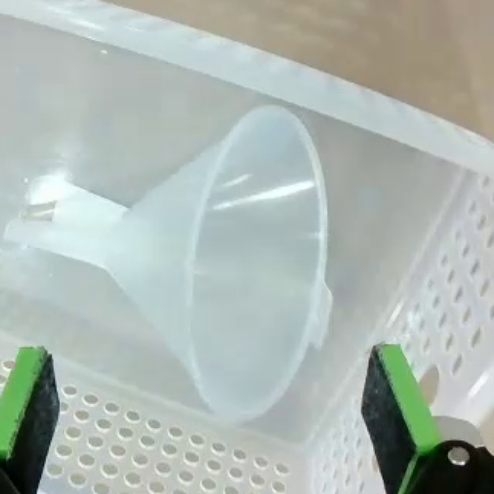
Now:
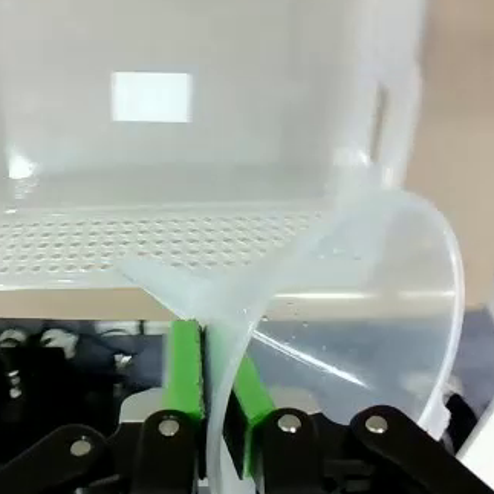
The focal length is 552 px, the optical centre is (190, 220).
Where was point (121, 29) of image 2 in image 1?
[89, 128]
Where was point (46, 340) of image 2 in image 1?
hidden
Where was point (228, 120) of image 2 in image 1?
[199, 308]
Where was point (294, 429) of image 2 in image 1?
on the gripper
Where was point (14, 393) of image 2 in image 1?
out of view
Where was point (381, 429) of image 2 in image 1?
on the gripper
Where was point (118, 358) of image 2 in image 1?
hidden
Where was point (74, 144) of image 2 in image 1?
out of view
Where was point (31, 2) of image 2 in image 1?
out of view
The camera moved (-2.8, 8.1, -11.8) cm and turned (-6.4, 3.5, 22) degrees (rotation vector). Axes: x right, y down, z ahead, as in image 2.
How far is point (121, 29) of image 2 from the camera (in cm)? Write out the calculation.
In image 1: (89, 128)
Lens distortion: too large to triangulate
Depth ~ 33.7 cm
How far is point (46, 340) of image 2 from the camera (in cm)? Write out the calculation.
In image 1: hidden, so can't triangulate
Depth ~ 174.3 cm
